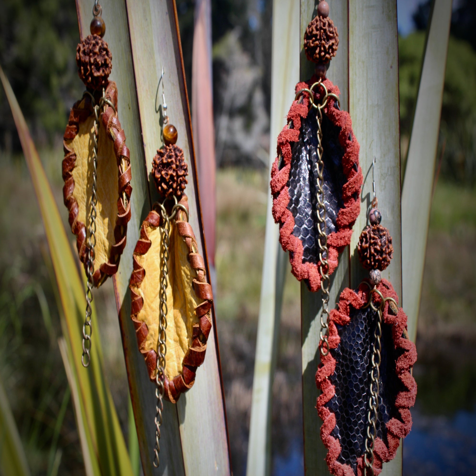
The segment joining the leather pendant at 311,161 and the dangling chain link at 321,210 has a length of 0.018 m.
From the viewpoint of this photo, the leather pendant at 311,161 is 0.193 m away.
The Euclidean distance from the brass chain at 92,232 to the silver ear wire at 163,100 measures 0.052 m.
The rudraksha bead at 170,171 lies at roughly 0.183 m from the camera.
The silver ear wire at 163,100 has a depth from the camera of 0.191 m.
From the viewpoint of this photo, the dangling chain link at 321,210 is 0.191 m away.
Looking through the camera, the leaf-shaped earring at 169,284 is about 0.192 m away.
